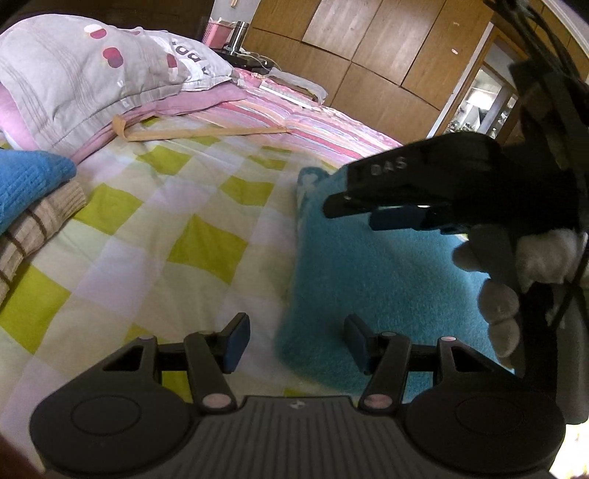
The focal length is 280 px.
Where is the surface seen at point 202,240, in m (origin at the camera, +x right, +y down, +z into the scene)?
(-0.076, -0.013, 0.213)

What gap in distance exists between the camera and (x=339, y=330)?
170 millimetres

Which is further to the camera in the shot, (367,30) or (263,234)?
(367,30)

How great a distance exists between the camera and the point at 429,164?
109 millimetres

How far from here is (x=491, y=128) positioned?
3028 mm

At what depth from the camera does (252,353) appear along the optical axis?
0.538ft

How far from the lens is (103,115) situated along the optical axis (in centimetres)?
24.0

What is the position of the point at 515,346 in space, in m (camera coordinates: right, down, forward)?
(0.112, 0.046, 0.102)

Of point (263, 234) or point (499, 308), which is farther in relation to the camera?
point (263, 234)

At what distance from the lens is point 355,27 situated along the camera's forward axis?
1.472m

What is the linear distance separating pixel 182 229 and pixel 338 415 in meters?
0.198

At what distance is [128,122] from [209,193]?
18.6cm

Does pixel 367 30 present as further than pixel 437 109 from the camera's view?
No

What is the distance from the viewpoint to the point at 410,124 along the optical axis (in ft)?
6.273

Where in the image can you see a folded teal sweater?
[372,272]

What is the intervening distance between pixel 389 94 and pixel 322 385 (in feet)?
7.276

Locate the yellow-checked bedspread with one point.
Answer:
(154, 235)

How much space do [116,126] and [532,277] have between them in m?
0.395

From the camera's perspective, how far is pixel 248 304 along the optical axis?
188 mm
